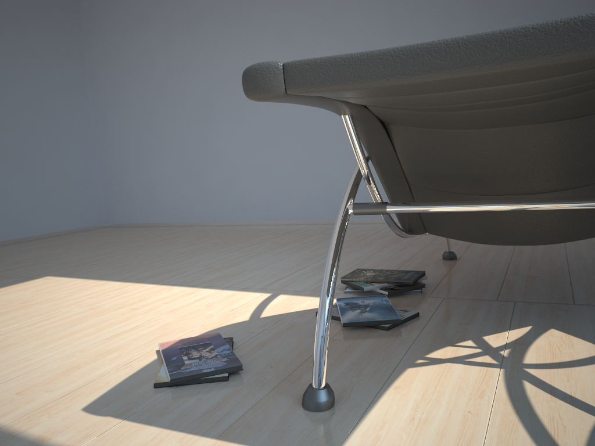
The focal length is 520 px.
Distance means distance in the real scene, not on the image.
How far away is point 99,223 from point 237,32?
2.64 metres

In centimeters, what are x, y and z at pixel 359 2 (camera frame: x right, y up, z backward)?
(52, 183, -428)

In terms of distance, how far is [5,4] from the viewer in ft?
15.9

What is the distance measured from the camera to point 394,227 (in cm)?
149

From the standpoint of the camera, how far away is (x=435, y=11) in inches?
159

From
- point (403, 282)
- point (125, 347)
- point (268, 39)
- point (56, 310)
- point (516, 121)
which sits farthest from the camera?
point (268, 39)

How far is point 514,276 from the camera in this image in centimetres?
224

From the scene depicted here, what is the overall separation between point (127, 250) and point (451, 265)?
96.6 inches

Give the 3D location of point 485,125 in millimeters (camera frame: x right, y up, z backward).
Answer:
(405, 211, -1111)

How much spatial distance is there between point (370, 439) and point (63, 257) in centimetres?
330

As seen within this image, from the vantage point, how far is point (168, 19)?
5.13 m

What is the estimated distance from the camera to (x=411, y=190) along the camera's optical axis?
1.51 m

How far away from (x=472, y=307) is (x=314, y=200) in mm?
2945

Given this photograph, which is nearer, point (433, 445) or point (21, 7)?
point (433, 445)

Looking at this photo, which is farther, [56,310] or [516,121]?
[56,310]

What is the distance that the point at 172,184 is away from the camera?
5370 millimetres

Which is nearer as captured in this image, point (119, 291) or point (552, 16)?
point (119, 291)

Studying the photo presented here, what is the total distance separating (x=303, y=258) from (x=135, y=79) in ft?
11.2

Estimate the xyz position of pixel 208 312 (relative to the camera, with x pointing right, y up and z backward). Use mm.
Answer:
(-347, -347, -2005)

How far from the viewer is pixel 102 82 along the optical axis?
5610mm

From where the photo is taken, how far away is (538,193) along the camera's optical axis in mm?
1342

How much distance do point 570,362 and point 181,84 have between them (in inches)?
182

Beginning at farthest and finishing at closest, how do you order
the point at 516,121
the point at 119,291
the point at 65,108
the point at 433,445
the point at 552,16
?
the point at 65,108, the point at 552,16, the point at 119,291, the point at 516,121, the point at 433,445
